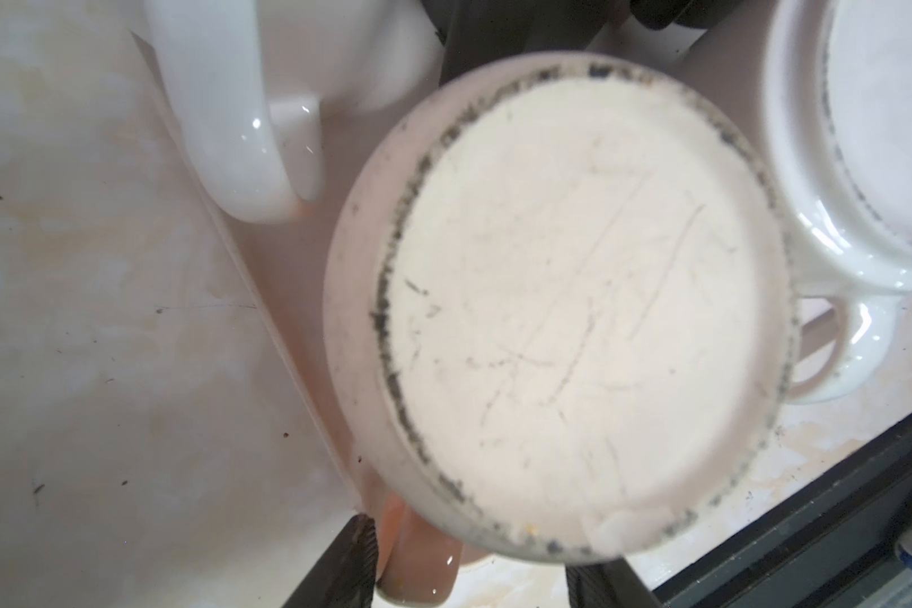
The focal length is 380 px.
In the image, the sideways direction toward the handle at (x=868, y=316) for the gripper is right.
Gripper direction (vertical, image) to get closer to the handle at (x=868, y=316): up.
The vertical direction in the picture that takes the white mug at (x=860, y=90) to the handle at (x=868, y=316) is down.
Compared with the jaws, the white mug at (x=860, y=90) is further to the right in the image.
